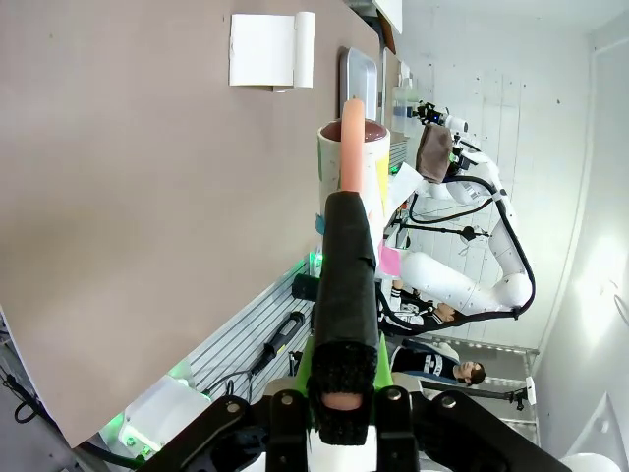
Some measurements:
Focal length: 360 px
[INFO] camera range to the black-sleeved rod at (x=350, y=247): 0.14 m
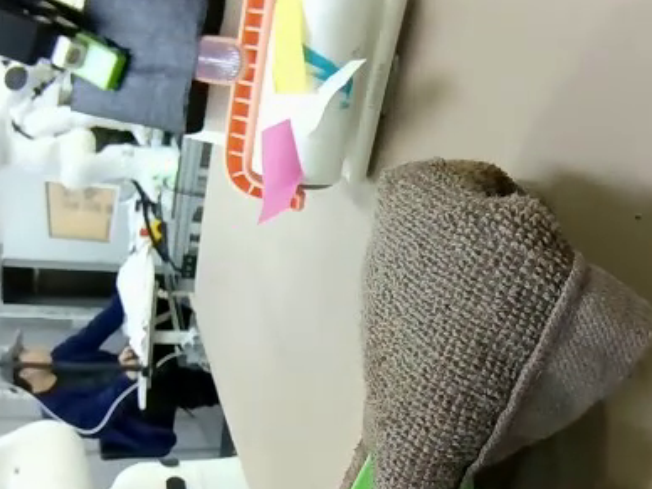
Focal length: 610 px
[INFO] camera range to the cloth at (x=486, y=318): 0.11 m
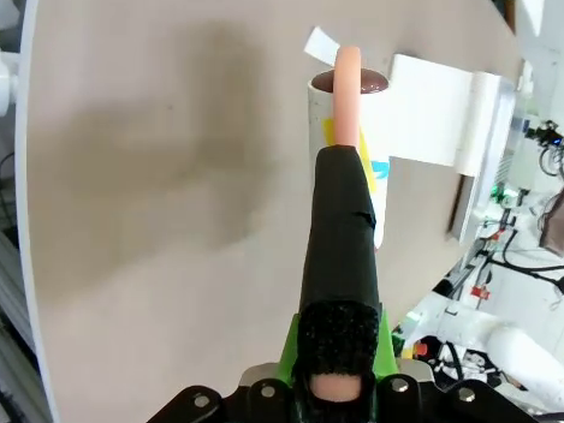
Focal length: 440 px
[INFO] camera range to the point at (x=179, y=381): 0.29 m
